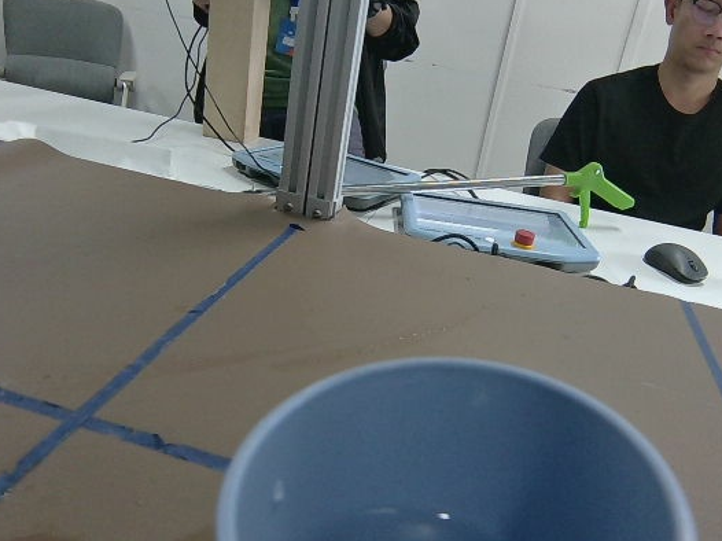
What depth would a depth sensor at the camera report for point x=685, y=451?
40.5 cm
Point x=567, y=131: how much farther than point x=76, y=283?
100.2 cm
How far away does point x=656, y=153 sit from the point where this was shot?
139.9 cm
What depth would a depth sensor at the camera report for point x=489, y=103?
245.3 cm
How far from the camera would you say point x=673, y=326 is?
57.8 cm
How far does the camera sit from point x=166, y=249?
56.4 cm
